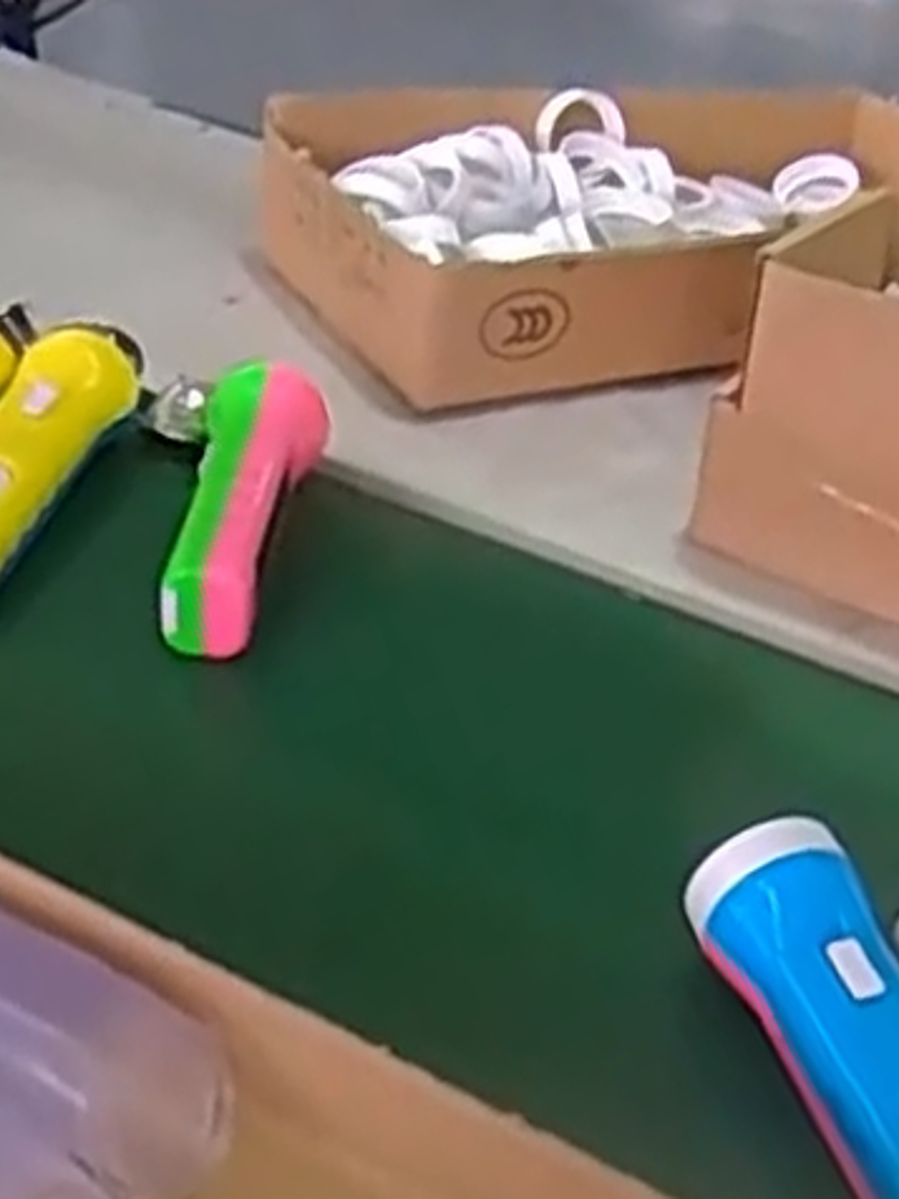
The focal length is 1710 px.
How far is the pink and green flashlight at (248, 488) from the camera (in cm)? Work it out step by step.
Edges: (278, 361), (209, 659)
True span ≈ 12.9 cm
Span in pixels = √((278 - 209)² + (659 - 361)²) = 306 px
Depth = focal length · true span / span in pixels = 1710 · 12.9 / 306 = 72.1 cm
